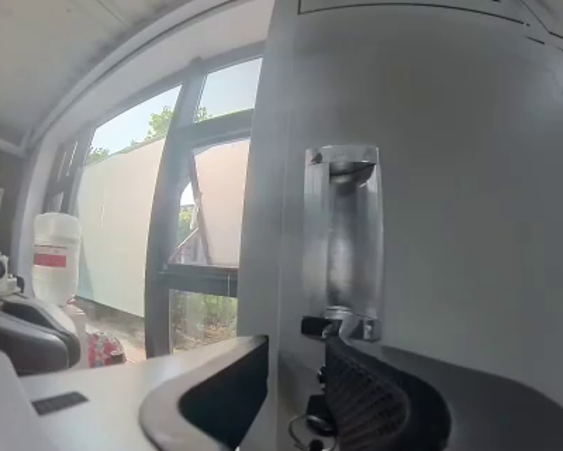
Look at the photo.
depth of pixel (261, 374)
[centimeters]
Approx. 9.2 cm.
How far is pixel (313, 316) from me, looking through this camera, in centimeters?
Approx. 11.3 cm.
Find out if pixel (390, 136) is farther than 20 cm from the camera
No.
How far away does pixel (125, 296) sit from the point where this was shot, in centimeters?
Approx. 124.5 cm.
